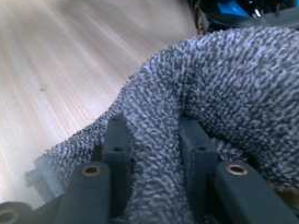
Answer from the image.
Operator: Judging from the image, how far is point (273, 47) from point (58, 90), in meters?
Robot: 0.12 meters
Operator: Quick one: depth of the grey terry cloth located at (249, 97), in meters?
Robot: 0.09 meters
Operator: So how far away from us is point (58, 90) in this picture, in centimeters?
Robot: 15 centimeters
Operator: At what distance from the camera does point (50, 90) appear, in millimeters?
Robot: 154 millimeters
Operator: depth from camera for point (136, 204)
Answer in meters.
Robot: 0.07 meters
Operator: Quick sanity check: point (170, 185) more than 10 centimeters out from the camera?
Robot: no
